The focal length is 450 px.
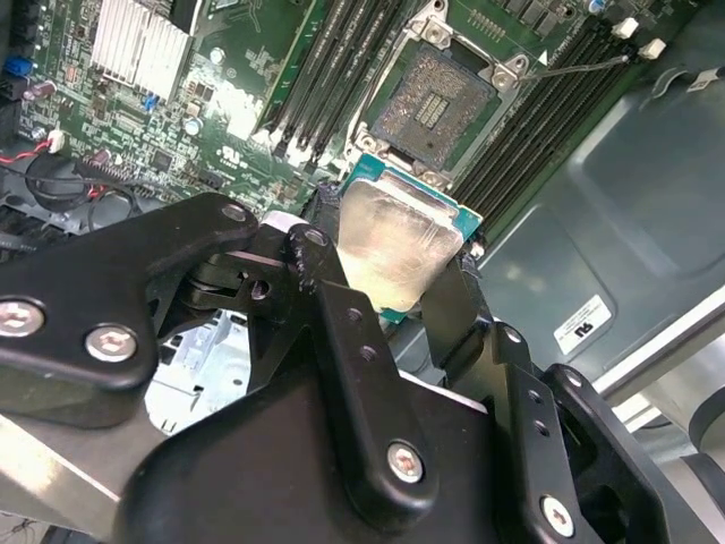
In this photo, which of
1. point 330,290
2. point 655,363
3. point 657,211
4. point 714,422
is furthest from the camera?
point 714,422

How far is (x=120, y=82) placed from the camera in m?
0.253

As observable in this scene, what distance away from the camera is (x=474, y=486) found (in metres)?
0.073

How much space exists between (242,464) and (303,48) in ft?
0.731

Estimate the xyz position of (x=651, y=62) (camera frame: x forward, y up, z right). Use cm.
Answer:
(24.8, 11.6, 16.3)

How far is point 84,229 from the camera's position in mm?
300

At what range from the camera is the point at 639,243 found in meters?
0.208

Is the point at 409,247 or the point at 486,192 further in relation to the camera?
the point at 486,192

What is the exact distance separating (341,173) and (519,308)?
13.8cm

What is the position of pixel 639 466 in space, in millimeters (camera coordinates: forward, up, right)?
(91, -40, 57)

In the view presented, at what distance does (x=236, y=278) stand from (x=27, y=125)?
26.4cm

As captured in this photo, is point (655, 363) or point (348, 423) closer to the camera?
point (348, 423)

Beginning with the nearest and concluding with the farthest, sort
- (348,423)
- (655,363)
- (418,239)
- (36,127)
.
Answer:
(348,423) → (418,239) → (655,363) → (36,127)

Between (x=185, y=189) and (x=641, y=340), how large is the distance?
10.71 inches

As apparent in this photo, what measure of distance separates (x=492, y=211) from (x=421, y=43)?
116 millimetres

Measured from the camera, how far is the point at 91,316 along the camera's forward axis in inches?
2.45

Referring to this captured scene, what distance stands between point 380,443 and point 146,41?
0.849 feet

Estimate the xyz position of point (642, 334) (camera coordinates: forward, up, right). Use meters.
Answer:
(0.181, -0.026, 0.115)

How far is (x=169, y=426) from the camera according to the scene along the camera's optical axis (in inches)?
12.33

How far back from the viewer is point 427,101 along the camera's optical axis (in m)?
0.260

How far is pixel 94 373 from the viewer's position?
0.183 ft

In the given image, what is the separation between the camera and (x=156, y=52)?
0.796ft

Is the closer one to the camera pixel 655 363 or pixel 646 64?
pixel 655 363
